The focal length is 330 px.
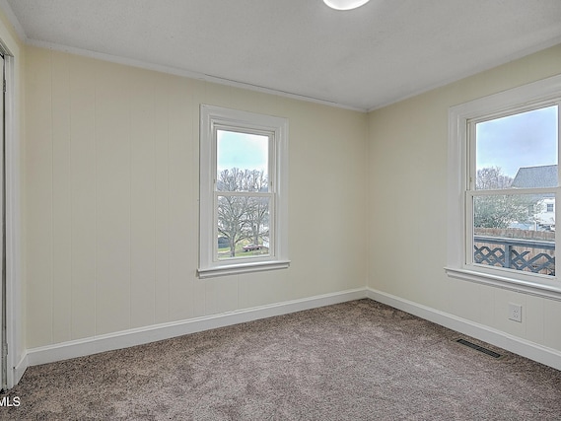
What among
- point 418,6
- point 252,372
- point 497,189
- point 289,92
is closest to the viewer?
point 418,6

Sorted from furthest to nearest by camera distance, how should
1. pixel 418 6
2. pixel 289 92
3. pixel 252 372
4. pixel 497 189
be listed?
pixel 289 92
pixel 497 189
pixel 252 372
pixel 418 6

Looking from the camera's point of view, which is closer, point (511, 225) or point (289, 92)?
point (511, 225)

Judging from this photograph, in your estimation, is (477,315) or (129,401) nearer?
(129,401)

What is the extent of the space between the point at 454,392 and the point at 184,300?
2.28 metres

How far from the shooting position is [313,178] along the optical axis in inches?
151

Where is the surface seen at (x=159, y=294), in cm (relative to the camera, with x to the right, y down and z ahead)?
(-109, 76, 297)

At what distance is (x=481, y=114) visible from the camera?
9.77ft

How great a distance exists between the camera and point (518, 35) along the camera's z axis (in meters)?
2.35

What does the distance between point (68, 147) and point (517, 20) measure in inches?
132

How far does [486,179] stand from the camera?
9.90 ft

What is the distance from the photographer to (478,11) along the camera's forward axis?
2.06 m

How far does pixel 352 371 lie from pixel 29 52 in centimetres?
339

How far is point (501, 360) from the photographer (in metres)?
2.56

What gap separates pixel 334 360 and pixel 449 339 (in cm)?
117

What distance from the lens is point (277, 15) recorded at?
7.02ft

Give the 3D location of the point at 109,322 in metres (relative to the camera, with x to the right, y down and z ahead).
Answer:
(-1.43, 0.94, 2.77)

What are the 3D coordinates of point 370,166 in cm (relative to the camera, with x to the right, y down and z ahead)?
(116, -57, 422)

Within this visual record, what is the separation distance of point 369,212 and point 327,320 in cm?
153

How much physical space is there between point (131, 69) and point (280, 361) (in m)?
2.73

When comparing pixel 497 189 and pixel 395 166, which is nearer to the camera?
pixel 497 189

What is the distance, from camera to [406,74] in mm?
3077

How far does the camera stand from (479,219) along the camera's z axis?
310cm
